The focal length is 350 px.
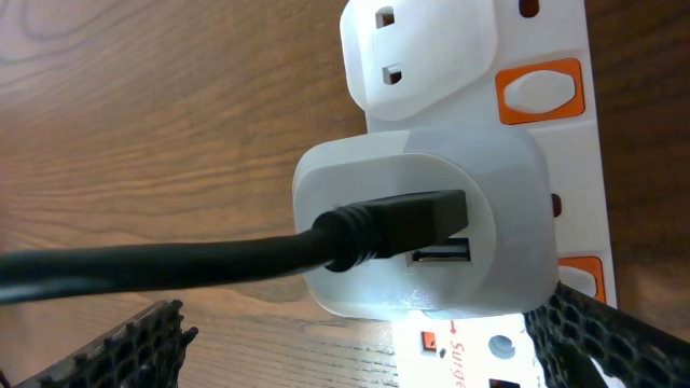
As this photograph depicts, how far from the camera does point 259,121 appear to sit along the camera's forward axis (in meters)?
0.178

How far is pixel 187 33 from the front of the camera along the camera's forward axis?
200mm

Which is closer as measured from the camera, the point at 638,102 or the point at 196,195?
the point at 638,102

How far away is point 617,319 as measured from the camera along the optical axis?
68mm

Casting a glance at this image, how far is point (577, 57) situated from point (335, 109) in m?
0.090

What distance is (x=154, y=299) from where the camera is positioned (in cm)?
24.4

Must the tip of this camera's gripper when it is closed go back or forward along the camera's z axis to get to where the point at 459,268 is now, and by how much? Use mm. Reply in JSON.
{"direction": "back", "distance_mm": 19}

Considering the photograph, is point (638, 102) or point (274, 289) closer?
point (638, 102)

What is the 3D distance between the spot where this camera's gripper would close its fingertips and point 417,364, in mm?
43

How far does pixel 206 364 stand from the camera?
0.720 ft

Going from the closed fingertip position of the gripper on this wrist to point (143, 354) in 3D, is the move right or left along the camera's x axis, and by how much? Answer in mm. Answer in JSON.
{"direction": "left", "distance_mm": 47}

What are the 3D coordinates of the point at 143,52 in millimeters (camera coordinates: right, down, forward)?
(-128, -90, 224)

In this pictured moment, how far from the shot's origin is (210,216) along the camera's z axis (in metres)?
0.204

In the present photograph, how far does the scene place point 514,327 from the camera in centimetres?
10.1

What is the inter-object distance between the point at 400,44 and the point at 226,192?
128 mm

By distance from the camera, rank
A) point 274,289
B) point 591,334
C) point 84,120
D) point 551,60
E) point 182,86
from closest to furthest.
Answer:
point 591,334
point 551,60
point 274,289
point 182,86
point 84,120

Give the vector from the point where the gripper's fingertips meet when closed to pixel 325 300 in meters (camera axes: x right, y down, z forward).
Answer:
(-0.004, -0.005, 0.001)

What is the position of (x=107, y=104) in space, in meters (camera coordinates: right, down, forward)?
(-0.171, -0.064, 0.253)

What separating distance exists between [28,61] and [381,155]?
392mm

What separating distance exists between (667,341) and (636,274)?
0.056 metres

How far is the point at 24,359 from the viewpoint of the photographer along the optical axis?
0.393 metres

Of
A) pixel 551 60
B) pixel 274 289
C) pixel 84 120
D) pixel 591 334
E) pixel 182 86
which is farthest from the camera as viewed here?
pixel 84 120

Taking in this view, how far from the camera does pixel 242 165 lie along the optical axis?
7.36 inches

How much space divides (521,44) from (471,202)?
0.169 ft

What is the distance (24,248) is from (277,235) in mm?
355

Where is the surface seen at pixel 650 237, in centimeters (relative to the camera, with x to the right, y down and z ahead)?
(9.2, 1.4, 10.3)
